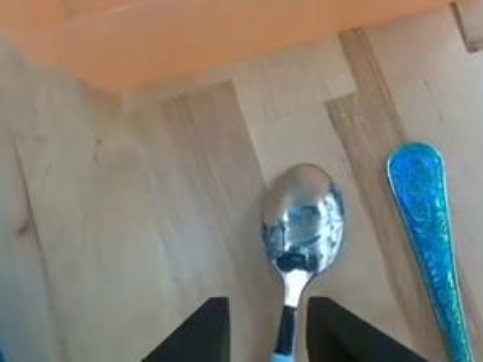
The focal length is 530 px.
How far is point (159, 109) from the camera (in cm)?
20.2
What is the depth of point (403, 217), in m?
0.192
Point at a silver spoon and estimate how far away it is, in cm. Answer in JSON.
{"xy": [302, 204], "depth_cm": 19.2}
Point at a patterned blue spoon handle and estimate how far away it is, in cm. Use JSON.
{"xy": [417, 164], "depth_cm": 19.1}
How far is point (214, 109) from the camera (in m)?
0.201
